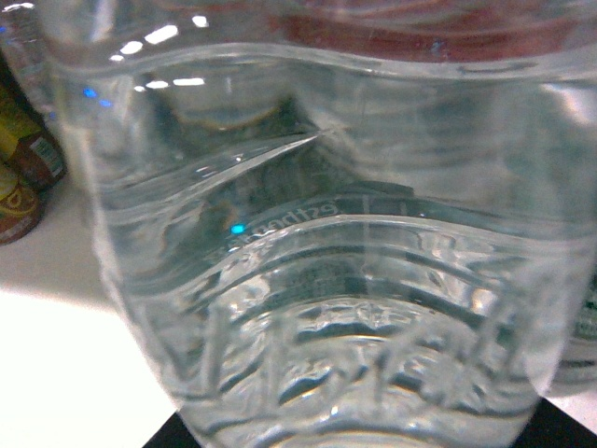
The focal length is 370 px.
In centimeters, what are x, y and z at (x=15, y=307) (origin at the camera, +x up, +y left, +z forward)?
(-5.5, 21.6, 27.4)

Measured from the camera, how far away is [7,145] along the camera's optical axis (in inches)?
12.12

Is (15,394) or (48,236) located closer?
(15,394)

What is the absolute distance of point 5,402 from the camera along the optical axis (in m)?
0.222

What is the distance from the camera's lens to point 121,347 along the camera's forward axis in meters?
0.235

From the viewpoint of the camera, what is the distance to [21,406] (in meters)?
0.219

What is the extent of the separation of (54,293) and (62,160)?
15.2cm

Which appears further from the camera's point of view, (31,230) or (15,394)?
(31,230)

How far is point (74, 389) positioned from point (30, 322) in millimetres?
77

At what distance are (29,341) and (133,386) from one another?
0.315ft

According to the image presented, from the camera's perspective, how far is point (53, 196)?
0.359 metres

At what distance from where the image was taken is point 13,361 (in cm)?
24.2

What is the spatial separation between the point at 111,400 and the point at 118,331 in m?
0.047

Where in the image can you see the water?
[326,281]

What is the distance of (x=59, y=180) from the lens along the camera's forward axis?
14.32 inches

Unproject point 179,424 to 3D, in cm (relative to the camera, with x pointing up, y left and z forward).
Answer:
(-4.0, 2.7, 7.8)

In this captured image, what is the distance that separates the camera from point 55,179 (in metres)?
0.354
